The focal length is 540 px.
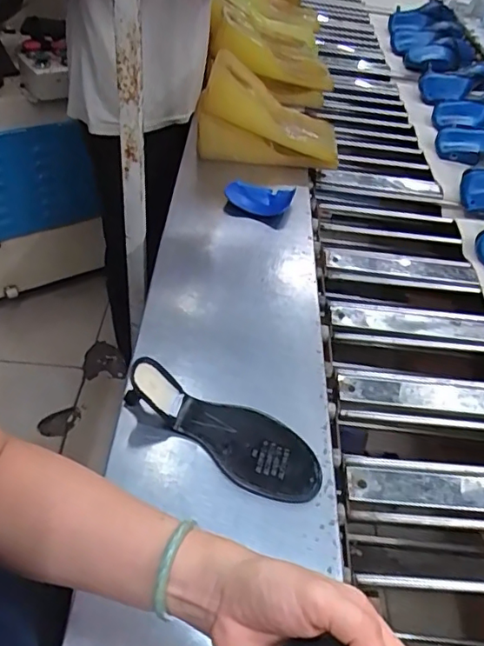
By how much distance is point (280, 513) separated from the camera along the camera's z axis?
21.87 inches

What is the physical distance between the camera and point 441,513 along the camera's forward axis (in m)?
0.602

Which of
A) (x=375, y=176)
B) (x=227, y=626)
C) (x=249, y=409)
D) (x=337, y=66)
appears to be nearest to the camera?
(x=227, y=626)

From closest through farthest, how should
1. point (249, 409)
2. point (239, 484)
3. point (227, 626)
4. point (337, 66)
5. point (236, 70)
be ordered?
point (227, 626) → point (239, 484) → point (249, 409) → point (236, 70) → point (337, 66)

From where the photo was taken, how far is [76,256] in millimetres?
1538

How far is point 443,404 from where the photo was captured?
2.314 ft

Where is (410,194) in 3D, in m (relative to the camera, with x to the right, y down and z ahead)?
(0.351, -0.268, 1.099)

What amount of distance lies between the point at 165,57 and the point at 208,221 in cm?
32.9

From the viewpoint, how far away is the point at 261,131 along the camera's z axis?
98.0 centimetres

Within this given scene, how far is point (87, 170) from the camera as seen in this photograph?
56.39 inches

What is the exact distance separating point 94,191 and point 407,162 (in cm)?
82.1

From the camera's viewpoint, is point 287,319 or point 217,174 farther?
point 217,174

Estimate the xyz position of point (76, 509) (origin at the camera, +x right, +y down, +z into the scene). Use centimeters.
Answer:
(-11.1, 12.4, 37.4)

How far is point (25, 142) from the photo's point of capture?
1.358 meters

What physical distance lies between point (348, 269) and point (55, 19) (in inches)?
41.33

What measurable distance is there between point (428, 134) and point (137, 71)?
2.960ft

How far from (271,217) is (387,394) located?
36.5 centimetres

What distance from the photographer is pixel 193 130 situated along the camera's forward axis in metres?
0.994

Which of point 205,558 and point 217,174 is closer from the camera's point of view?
point 205,558

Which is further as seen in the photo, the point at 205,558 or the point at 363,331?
the point at 363,331

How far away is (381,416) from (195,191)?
0.517 meters

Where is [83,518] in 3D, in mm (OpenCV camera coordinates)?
(-104, 129, 368)

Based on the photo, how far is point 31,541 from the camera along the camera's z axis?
0.370m
